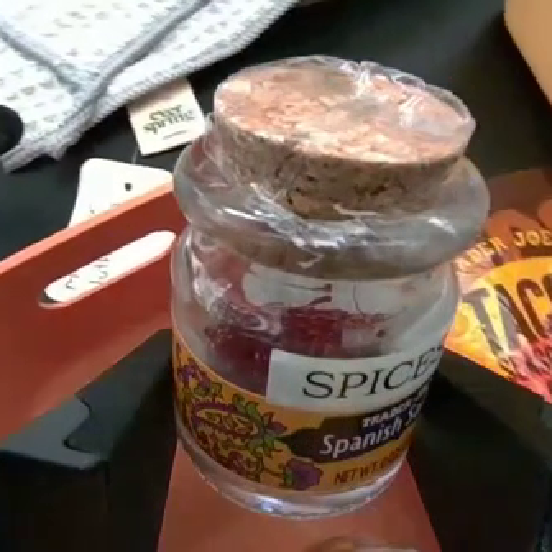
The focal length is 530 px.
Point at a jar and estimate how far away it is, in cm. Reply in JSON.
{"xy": [334, 196], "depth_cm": 6.2}
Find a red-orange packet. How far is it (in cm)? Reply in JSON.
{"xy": [544, 327], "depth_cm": 15.5}
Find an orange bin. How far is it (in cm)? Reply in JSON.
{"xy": [0, 352], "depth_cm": 12.9}
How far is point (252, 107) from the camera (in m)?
0.068
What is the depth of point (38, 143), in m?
0.179
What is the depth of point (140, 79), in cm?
18.5
